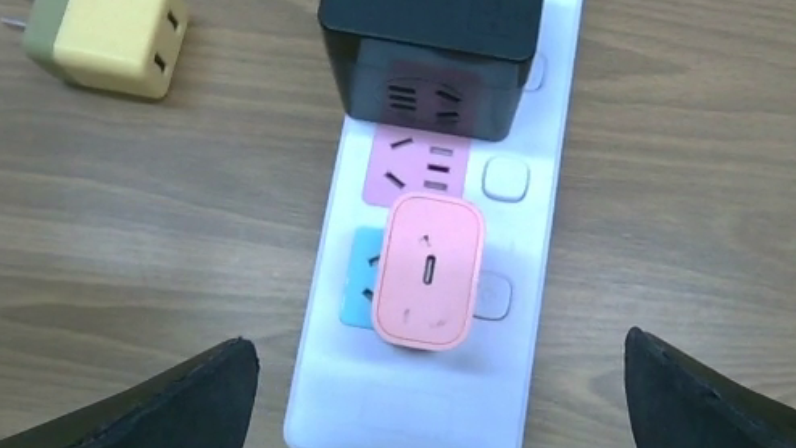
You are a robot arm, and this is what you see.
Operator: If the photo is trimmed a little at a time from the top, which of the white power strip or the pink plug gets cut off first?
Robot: the pink plug
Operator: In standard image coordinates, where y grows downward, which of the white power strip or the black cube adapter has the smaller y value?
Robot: the black cube adapter
